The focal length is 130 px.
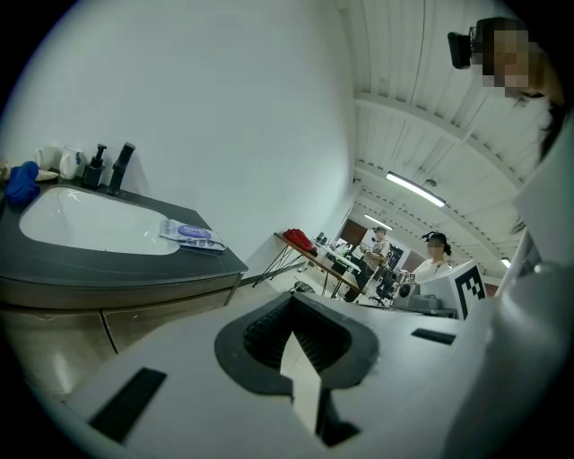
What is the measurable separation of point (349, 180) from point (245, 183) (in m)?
3.134

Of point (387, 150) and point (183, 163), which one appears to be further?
point (387, 150)

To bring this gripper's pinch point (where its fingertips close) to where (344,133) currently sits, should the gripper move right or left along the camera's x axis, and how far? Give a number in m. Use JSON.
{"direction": "right", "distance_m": 0.820}

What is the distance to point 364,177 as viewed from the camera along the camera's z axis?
3.438 meters

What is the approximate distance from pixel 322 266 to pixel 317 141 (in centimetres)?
129.0

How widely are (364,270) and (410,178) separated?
87.86 inches

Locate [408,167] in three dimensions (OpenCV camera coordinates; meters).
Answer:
(2.359, -1.205, 1.999)

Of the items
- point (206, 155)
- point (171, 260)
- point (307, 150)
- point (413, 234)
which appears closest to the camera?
point (171, 260)

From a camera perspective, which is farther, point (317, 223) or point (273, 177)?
point (317, 223)

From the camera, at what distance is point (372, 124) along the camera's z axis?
5.464 feet

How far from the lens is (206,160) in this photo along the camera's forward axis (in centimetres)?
56.1

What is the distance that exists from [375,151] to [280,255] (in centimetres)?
272.5

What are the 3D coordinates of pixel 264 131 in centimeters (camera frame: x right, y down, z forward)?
(-14.9, -60.4, 72.7)

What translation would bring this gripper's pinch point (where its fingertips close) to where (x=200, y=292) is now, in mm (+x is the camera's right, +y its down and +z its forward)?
(-239, 116, 190)

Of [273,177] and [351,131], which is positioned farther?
[351,131]

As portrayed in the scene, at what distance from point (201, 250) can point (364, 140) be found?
3054 mm

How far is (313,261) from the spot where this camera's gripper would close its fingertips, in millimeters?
1302

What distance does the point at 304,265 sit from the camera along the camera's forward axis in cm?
332.1

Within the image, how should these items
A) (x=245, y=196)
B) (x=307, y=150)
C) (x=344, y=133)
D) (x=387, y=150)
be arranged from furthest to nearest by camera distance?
(x=387, y=150) > (x=344, y=133) > (x=307, y=150) > (x=245, y=196)

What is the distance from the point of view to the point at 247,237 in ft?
3.780

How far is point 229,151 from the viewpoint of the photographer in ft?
2.073

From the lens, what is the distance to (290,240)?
4.897 ft

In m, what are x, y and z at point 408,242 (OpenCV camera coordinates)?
(4.341, 0.510, 3.929)

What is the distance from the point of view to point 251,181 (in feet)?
2.873

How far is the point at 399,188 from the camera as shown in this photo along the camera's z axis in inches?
111.73

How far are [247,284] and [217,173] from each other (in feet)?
4.427

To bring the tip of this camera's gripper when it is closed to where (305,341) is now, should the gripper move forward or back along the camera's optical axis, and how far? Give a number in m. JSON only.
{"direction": "back", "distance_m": 0.026}
